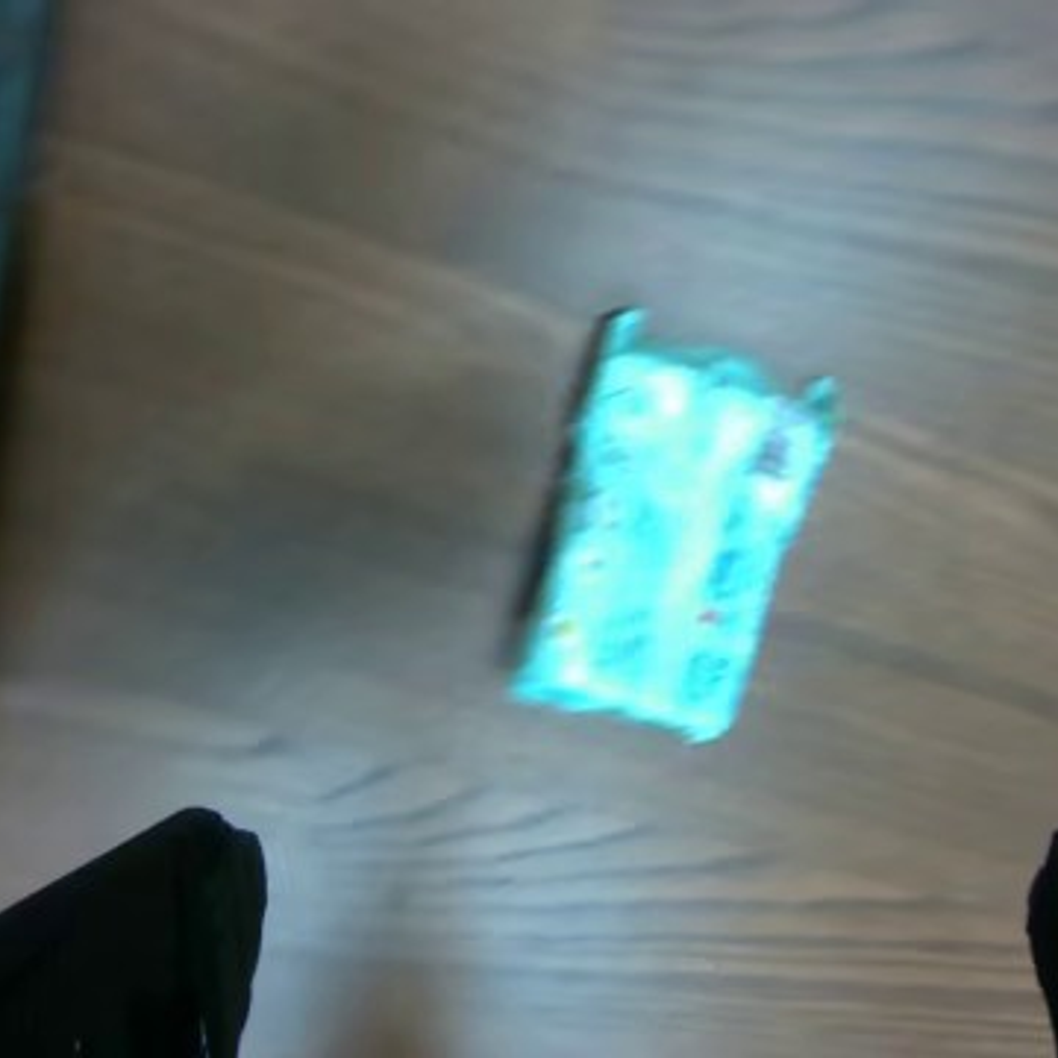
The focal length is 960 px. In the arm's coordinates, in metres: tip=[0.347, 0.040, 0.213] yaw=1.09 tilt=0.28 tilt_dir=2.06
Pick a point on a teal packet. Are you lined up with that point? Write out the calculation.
Teal packet: at (697, 445)
Going straight down, the gripper lands at: (526, 482)
Error right in the picture ≈ 0.051 m
Error up in the picture ≈ 0.015 m
Picture right, in the arm's axes = (cos(yaw), sin(yaw)) = (cos(1.09), sin(1.09)) = (0.462, 0.887)
Picture up, in the arm's axes = (-sin(yaw), cos(yaw)) = (-0.887, 0.462)
Move = error right * picture right + error up * picture up = 0.051 * (0.462, 0.887) + 0.015 * (-0.887, 0.462) = (0.010, 0.052) m
New position = tip + move = (0.347, 0.040) + (0.010, 0.052) = (0.357, 0.092) m
Distance to move = sqrt(0.010^2 + 0.052^2) = 0.053 m
Lined up (within 0.02 m)? 0.053 >= 0.02, so no
